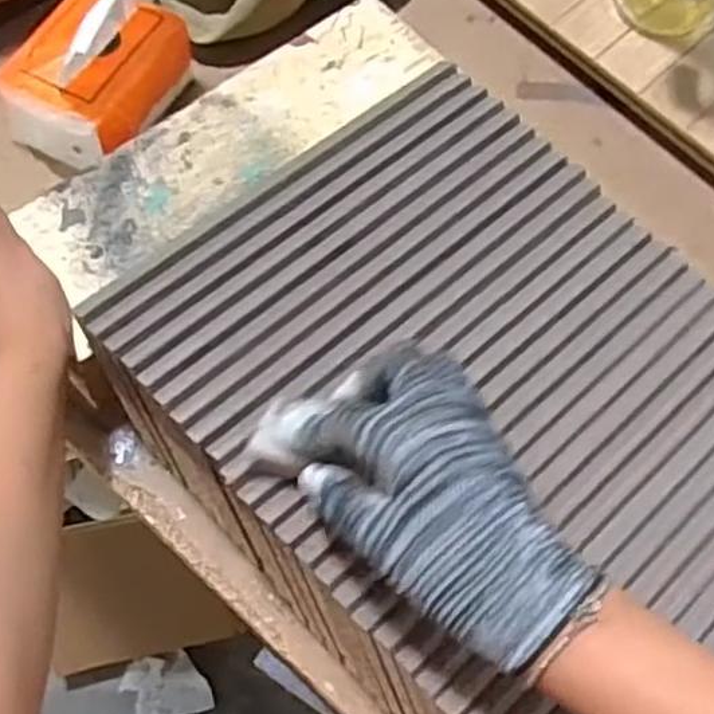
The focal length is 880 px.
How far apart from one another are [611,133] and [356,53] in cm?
22.4

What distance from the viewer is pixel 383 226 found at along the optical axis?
1.758 ft

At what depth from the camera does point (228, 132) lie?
57.4 cm

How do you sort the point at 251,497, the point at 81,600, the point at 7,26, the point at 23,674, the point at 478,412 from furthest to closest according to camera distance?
the point at 81,600 > the point at 7,26 > the point at 251,497 > the point at 478,412 > the point at 23,674

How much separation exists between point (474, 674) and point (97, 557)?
0.98 metres

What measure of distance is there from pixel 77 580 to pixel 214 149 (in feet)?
2.92

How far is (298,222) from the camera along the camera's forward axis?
1.723ft

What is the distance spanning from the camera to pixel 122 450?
21.41 inches

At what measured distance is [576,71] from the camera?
0.71m

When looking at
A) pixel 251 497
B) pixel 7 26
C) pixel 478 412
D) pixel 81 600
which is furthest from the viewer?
pixel 81 600

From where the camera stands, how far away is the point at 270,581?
51.8cm

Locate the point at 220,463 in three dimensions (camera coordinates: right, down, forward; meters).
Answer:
(-0.069, 0.054, 0.440)

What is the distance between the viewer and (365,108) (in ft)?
1.95

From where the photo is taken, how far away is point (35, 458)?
38.5 centimetres

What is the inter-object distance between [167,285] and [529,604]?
0.26 meters

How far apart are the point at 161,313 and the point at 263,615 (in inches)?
7.40

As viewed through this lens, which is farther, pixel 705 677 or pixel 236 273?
pixel 236 273

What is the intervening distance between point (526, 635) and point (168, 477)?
0.893 ft

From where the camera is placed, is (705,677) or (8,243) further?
(8,243)

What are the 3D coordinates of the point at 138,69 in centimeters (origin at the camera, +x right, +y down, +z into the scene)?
(-15.3, -20.1, 61.1)

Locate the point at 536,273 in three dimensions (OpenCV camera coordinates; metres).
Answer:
(0.108, -0.051, 0.538)

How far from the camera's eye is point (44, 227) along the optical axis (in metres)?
0.52

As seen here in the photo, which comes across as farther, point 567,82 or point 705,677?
point 567,82
